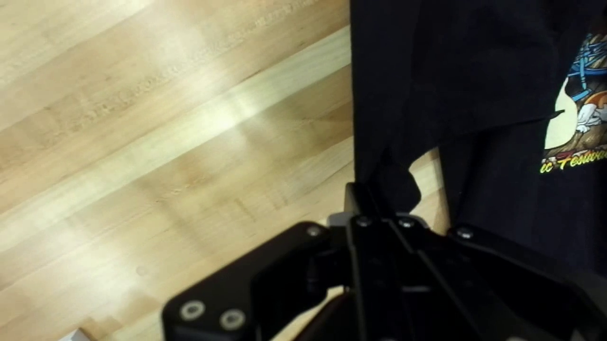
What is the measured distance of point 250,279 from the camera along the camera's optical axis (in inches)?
3.70

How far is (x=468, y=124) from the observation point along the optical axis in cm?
27.6

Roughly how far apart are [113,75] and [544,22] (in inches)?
12.90

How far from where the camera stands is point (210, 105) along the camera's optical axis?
0.270 metres

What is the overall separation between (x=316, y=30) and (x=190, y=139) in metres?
0.129

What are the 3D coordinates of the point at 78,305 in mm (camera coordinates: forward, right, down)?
(292, -189, 113)

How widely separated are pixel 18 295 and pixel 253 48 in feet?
0.909

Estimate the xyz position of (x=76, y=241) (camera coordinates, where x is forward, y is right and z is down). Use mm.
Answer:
(280, -183, 57)

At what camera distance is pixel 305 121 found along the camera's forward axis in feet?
0.919

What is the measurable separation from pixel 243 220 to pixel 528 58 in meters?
0.258

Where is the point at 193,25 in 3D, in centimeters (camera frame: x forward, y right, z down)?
(25.7, -8.2, -10.7)

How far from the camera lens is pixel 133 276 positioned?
0.291 metres

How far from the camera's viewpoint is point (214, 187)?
11.13 inches

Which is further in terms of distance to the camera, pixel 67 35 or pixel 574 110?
pixel 574 110

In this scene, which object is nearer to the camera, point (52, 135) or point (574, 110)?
point (52, 135)

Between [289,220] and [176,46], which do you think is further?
[289,220]

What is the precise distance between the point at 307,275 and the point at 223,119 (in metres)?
0.183

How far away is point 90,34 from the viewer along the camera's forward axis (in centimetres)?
25.1

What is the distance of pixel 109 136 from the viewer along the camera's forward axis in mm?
266

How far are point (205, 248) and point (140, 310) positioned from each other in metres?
0.079

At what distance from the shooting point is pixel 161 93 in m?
0.264
